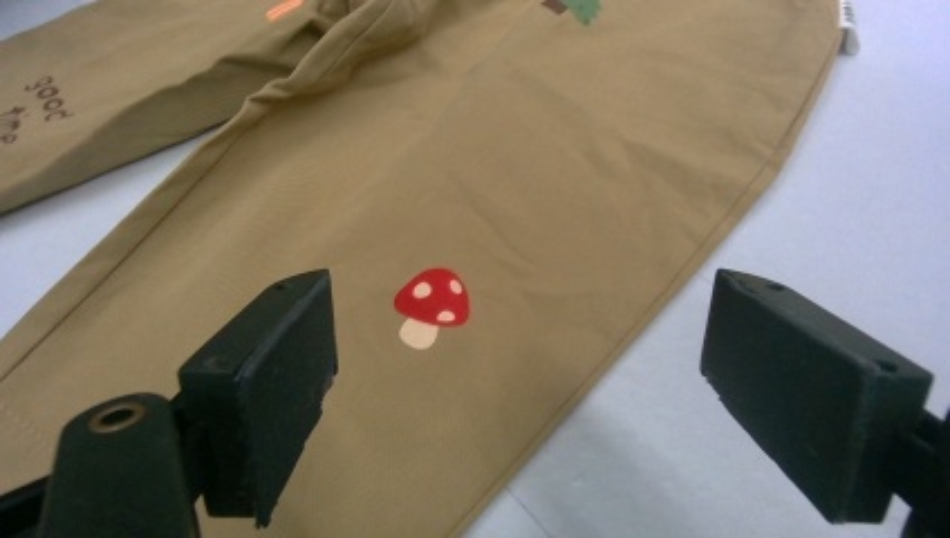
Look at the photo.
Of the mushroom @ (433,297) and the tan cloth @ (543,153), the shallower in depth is the mushroom.
